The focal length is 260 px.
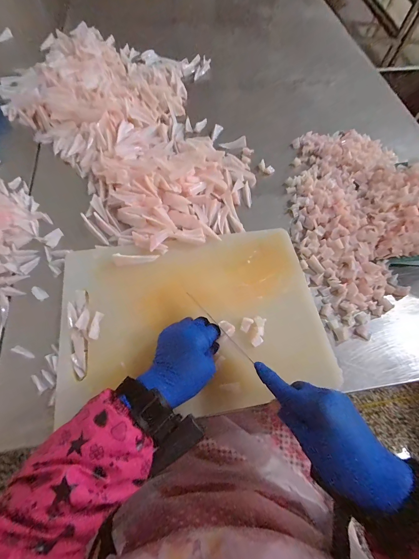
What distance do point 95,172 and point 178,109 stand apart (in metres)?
0.266

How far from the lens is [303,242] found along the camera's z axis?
1.535 feet

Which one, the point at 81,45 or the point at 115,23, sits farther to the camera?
the point at 115,23

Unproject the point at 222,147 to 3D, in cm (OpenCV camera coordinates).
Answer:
(2.9, -29.1, 57.3)

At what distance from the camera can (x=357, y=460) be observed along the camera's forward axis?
0.241 meters

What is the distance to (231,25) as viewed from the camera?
0.826 meters

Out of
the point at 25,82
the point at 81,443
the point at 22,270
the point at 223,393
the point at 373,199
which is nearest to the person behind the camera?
the point at 81,443

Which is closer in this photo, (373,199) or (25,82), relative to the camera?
(373,199)

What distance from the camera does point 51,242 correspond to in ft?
1.427

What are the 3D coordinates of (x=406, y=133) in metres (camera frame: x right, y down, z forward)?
(0.497, -0.367, 0.657)

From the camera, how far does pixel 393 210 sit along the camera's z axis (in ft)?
1.501

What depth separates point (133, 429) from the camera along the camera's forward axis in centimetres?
25.4

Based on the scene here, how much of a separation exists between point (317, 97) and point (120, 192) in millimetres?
637

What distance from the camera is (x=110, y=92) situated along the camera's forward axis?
1.893ft

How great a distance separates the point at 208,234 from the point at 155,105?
37.8 cm

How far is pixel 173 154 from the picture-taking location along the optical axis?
0.535 m

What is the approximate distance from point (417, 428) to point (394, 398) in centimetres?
13.7

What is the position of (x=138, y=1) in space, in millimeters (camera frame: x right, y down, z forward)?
(-232, -906, 848)

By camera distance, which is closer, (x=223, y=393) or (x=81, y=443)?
(x=81, y=443)

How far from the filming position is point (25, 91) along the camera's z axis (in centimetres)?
59.5

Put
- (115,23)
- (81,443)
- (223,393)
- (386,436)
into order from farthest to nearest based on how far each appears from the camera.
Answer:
(386,436)
(115,23)
(223,393)
(81,443)

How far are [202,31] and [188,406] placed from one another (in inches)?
40.62

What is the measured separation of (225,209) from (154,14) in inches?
33.05
